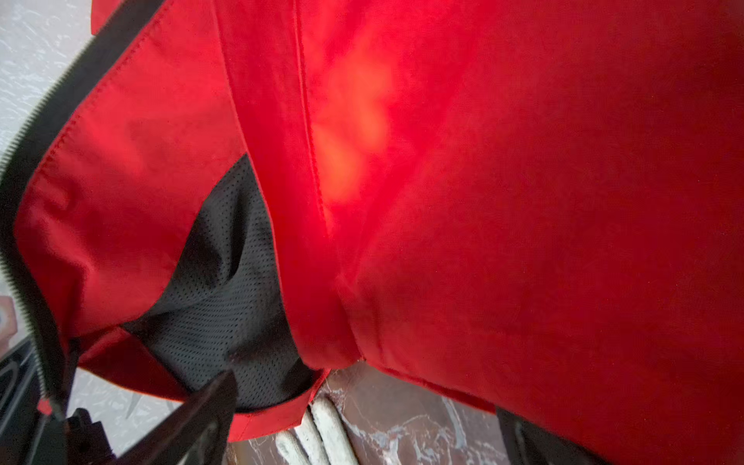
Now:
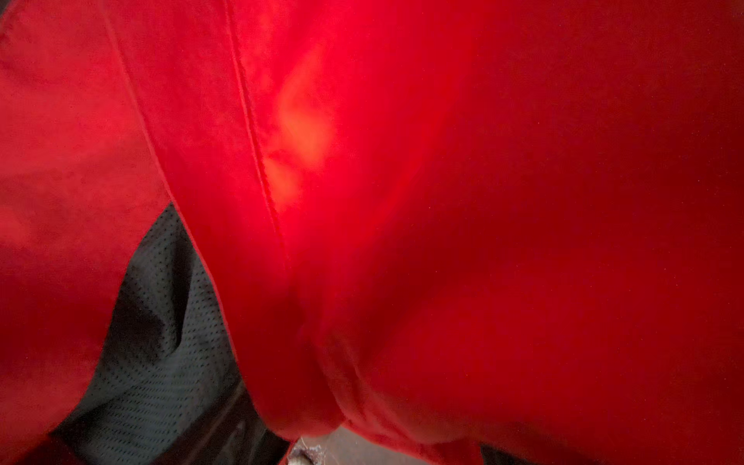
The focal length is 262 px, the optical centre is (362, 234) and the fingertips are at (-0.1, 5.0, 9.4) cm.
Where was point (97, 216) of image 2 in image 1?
[186, 163]
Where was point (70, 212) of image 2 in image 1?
[170, 156]
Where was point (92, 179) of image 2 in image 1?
[187, 132]
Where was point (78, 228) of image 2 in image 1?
[172, 169]
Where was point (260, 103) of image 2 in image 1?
[313, 77]
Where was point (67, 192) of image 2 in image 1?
[170, 139]
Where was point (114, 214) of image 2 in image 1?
[198, 163]
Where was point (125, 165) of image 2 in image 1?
[210, 125]
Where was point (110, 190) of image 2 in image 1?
[197, 143]
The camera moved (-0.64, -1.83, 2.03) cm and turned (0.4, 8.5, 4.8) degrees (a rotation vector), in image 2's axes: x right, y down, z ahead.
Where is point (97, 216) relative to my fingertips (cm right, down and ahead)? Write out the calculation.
Same point in image 1: (186, 163)
Lens distortion: small, but non-square pixels can throw off triangulation
Depth ≈ 8.2 cm
Right of the camera = (x - centre x) · depth / focal length = (97 - 362) · 8.2 / 262 = -8.3 cm
Down from the camera = (y - centre y) · depth / focal length = (216 - 234) · 8.2 / 262 = -0.6 cm
Offset = (right, down, depth) - fingertips = (-8.3, -0.6, 8.2) - (-0.1, 5.0, 9.4) = (-8.2, -5.6, -1.2) cm
Between the fingers? no
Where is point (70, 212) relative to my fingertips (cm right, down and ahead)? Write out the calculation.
Same point in image 1: (170, 156)
Lens distortion: small, but non-square pixels can throw off triangulation
Depth ≈ 7.8 cm
Right of the camera = (x - centre x) · depth / focal length = (70 - 362) · 7.8 / 262 = -8.7 cm
Down from the camera = (y - centre y) · depth / focal length = (212 - 234) · 7.8 / 262 = -0.7 cm
Offset = (right, down, depth) - fingertips = (-8.7, -0.7, 7.8) - (-0.1, 5.0, 9.4) = (-8.6, -5.7, -1.6) cm
Between the fingers? no
